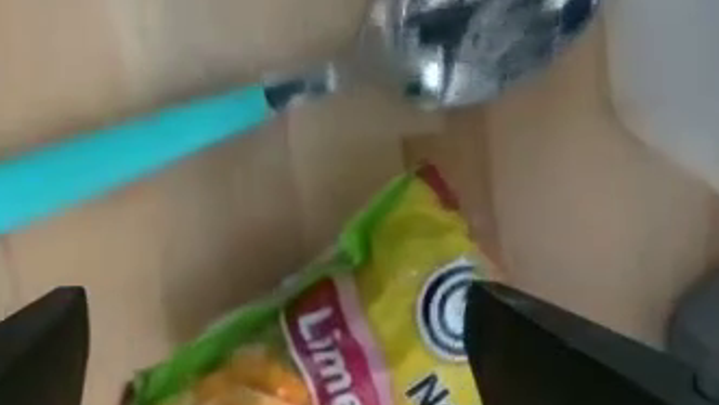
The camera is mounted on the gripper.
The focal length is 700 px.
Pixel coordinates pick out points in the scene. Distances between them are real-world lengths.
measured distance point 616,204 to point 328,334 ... 10.0 centimetres
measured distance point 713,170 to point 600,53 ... 5.6 centimetres
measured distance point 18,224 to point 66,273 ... 2.3 centimetres
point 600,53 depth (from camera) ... 20.3 centimetres
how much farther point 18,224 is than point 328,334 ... 2.9 centimetres
